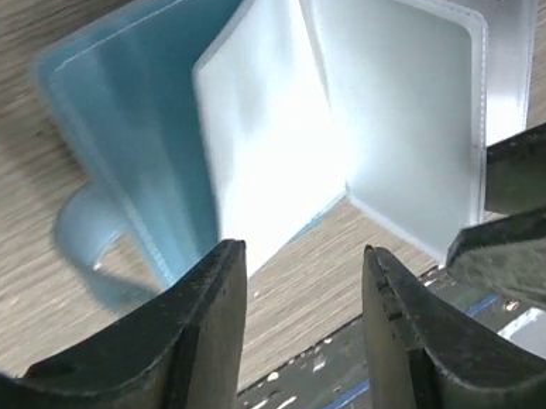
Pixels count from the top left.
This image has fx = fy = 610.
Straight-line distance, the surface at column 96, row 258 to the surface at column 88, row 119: 0.051 meters.
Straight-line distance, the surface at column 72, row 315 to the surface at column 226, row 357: 0.104 meters.
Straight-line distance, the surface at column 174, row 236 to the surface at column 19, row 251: 0.045 meters.
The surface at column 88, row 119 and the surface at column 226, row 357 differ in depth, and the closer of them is the surface at column 226, row 357.
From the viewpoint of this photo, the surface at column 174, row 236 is 0.174 meters away.
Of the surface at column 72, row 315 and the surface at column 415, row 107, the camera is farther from the surface at column 72, row 315.
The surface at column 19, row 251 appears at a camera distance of 0.178 meters.
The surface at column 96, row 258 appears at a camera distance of 0.178 meters.
